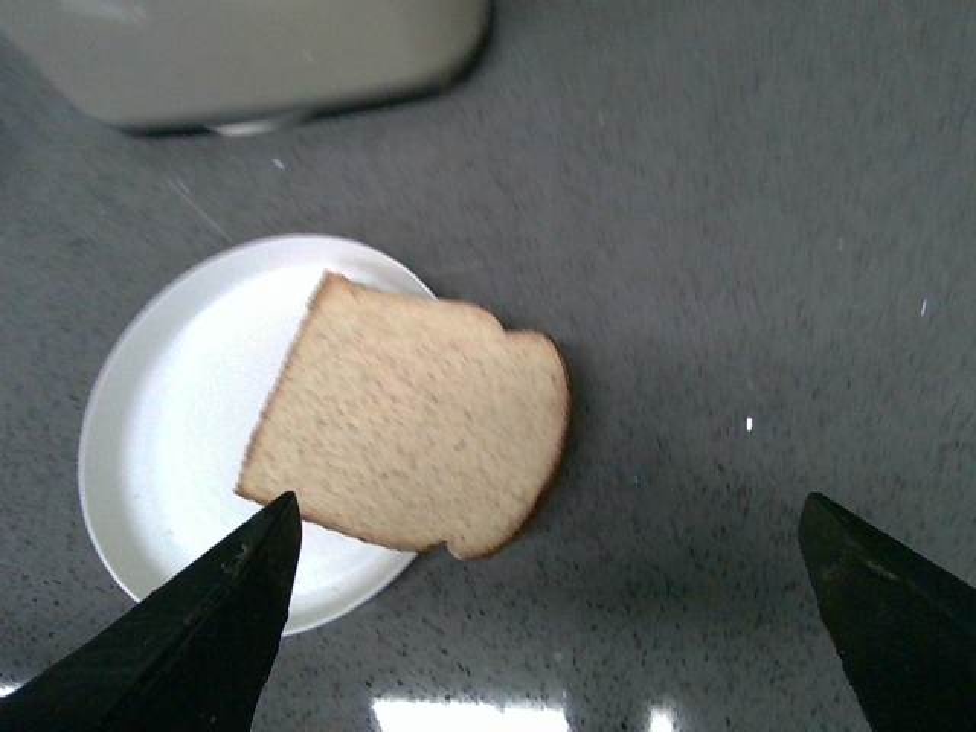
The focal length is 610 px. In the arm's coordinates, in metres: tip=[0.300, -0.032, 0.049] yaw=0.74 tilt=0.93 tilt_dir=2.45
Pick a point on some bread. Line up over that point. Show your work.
Bread: pixel (415, 420)
Where the gripper would land: (576, 577)
Error right in the picture ≈ -0.062 m
Error up in the picture ≈ 0.059 m
Picture right, in the arm's axes = (cos(yaw), sin(yaw)) = (cos(0.74), sin(0.74)) = (0.738, 0.674)
Picture up, in the arm's axes = (-sin(yaw), cos(yaw)) = (-0.674, 0.738)
Move = error right × picture right + error up × picture up = -0.062 × (0.738, 0.674) + 0.059 × (-0.674, 0.738) = (-0.086, 0.002) m
Target = tip + move = (0.300, -0.032) + (-0.086, 0.002) = (0.214, -0.030) m
Distance to move = √((-0.086)² + 0.002²) = 0.086 m
Lined up before moving (within 0.02 m)? 0.086 ≥ 0.02, so no
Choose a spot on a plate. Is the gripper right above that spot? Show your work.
Plate: pixel (185, 382)
Where the gripper would land: (576, 577)
Error right in the picture ≈ -0.192 m
Error up in the picture ≈ 0.093 m
Picture right, in the arm's axes = (cos(yaw), sin(yaw)) = (cos(0.74), sin(0.74)) = (0.738, 0.674)
Picture up, in the arm's axes = (-sin(yaw), cos(yaw)) = (-0.674, 0.738)
Move = error right × picture right + error up × picture up = -0.192 × (0.738, 0.674) + 0.093 × (-0.674, 0.738) = (-0.204, -0.061) m
Target = tip + move = (0.300, -0.032) + (-0.204, -0.061) = (0.096, -0.093) m
Distance to move = √((-0.204)² + (-0.061)²) = 0.213 m
Lined up (within 0.02 m)? 0.213 ≥ 0.02, so no
